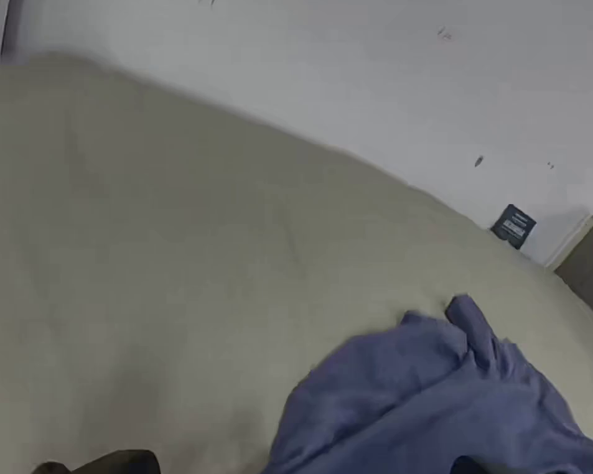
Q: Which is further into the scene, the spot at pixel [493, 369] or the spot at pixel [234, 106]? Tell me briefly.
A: The spot at pixel [234, 106] is deeper.
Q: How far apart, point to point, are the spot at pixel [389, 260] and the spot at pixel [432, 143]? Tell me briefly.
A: It comes to 648 mm.
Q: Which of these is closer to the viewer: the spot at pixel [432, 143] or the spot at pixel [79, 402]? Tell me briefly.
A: Should be the spot at pixel [79, 402].
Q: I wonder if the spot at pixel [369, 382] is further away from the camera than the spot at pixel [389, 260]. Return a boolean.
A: False
